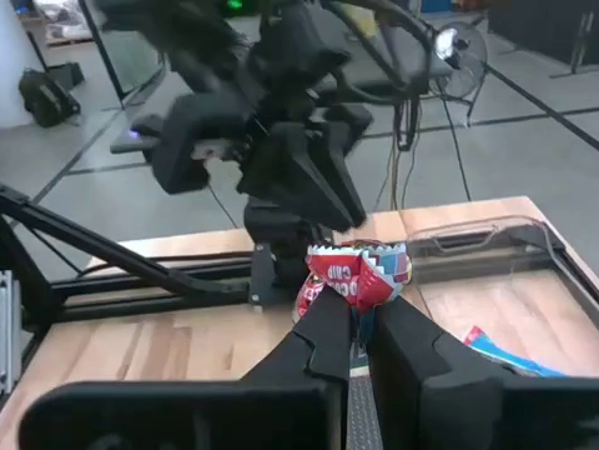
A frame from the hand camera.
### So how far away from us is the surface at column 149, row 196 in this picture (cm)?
About 257.0 cm.

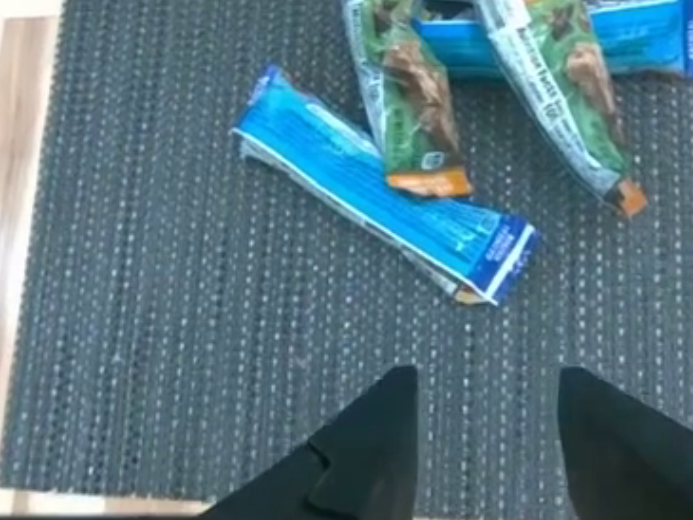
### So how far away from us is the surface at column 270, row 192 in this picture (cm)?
About 27.3 cm.

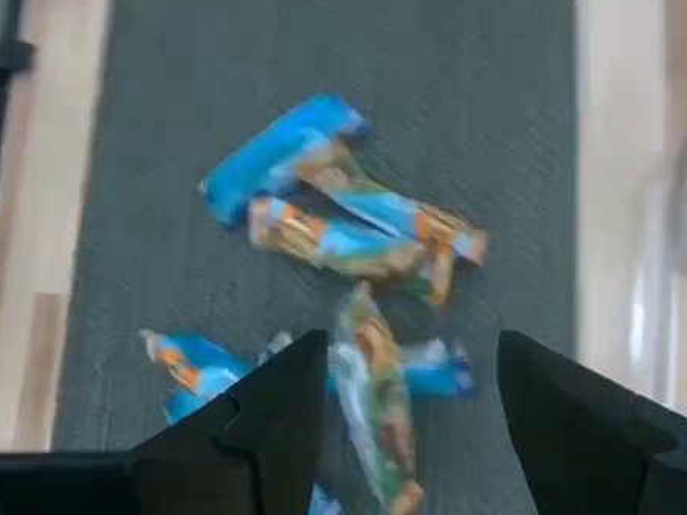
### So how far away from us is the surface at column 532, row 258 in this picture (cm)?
About 30.4 cm.

